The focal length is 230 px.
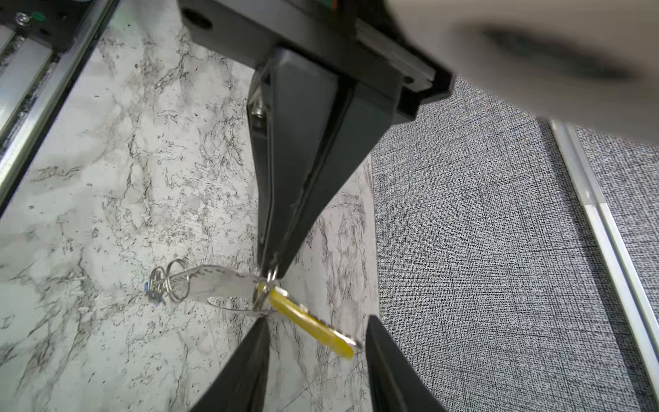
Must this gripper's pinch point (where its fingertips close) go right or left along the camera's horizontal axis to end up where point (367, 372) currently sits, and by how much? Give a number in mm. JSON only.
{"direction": "right", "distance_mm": 117}

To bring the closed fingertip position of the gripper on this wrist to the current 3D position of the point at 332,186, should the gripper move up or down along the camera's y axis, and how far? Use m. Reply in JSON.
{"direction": "up", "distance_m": 0.055}

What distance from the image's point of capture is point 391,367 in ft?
0.218

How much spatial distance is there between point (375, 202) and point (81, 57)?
28.84 inches

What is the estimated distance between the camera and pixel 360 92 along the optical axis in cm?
7.5

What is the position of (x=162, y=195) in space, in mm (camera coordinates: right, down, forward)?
(-228, -3, 334)

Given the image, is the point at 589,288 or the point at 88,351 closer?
the point at 88,351

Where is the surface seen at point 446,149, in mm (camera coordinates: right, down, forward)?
(383, -137, 697)

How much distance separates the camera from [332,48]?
68 millimetres

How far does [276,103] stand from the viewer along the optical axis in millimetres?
70

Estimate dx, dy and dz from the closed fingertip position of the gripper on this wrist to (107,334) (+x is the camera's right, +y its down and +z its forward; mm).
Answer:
(-241, 96, 169)

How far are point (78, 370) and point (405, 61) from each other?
1.285 ft

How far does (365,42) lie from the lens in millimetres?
76

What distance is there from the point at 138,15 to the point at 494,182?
0.803 metres

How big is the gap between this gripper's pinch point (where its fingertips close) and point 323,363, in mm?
464

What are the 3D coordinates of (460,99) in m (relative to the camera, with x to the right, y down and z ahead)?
(0.433, -0.284, 0.708)

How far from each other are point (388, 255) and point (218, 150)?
0.568m

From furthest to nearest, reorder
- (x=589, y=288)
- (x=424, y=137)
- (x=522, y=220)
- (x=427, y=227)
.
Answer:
1. (x=424, y=137)
2. (x=427, y=227)
3. (x=522, y=220)
4. (x=589, y=288)

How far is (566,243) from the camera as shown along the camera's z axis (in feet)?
1.537

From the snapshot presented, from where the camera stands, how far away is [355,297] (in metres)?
0.592

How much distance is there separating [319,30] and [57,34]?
1.384ft

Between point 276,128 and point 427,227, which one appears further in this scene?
point 427,227

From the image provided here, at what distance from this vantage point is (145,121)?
13.44 inches

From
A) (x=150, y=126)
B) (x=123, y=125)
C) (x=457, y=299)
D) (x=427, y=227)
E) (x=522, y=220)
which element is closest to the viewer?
(x=123, y=125)

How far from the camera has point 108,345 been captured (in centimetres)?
26.2

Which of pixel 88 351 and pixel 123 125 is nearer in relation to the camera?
pixel 88 351

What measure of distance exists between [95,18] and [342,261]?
1.975 feet
